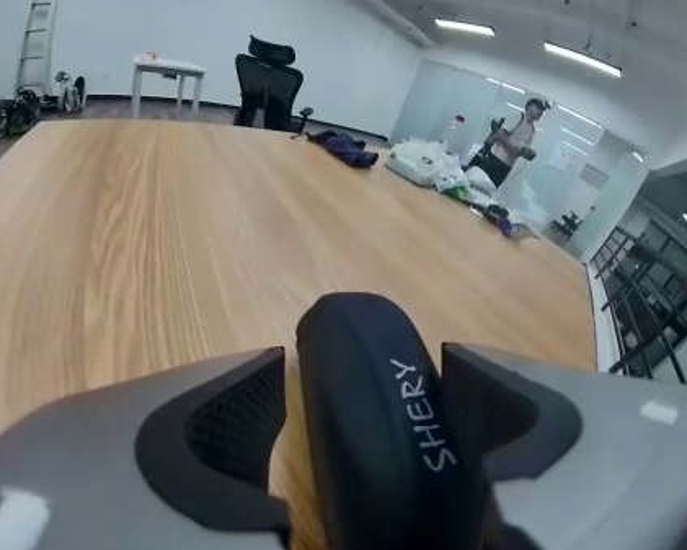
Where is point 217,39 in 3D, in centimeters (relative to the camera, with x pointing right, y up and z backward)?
(-208.2, 349.1, -257.8)

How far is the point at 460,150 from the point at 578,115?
2.403 m

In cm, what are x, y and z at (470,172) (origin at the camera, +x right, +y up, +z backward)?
(38.3, 30.3, -63.7)

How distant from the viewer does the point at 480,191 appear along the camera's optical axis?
2.044 ft

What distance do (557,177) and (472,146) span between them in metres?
1.785

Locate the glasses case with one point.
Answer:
(382, 470)

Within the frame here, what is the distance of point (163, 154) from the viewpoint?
30.2 centimetres

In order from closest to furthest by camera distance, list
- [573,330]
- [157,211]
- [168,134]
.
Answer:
[157,211], [573,330], [168,134]

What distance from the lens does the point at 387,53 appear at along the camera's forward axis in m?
3.980

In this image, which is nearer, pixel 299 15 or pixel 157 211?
pixel 157 211

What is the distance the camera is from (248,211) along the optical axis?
26.9 centimetres

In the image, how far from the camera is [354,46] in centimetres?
361.3

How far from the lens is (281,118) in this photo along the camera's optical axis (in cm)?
154.8

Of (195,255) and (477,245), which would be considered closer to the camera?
(195,255)

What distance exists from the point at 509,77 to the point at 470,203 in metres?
5.263

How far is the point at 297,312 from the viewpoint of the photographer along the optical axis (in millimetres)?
191

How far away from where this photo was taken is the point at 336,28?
126.03 inches

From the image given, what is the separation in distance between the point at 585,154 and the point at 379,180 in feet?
16.276
